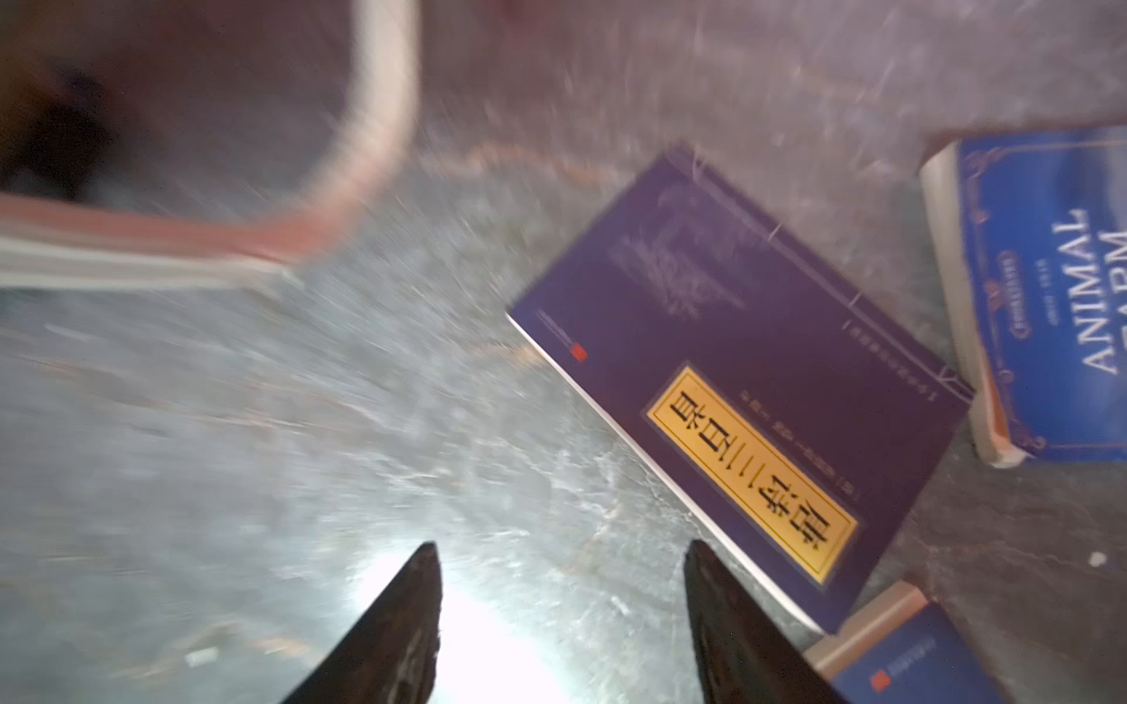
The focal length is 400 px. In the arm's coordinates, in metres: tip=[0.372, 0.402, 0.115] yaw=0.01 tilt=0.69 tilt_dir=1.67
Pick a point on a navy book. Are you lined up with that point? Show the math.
Navy book: at (732, 376)
Spot straight below the gripper: (573, 504)
Offset right in the picture ≈ 0.077 m
Offset up in the picture ≈ 0.057 m
Picture right, in the arm's axes = (cos(yaw), sin(yaw)) = (cos(0.01), sin(0.01)) = (1.000, 0.010)
Picture up, in the arm's axes = (-sin(yaw), cos(yaw)) = (-0.010, 1.000)
Move = offset right × picture right + offset up × picture up = 0.077 × (1.000, 0.010) + 0.057 × (-0.010, 1.000) = (0.076, 0.058) m
Target = tip + move = (0.372, 0.402) + (0.076, 0.058) = (0.448, 0.460) m
Length of the move = √(0.076² + 0.058²) = 0.096 m
Lined up (within 0.02 m)? 0.096 ≥ 0.02, so no
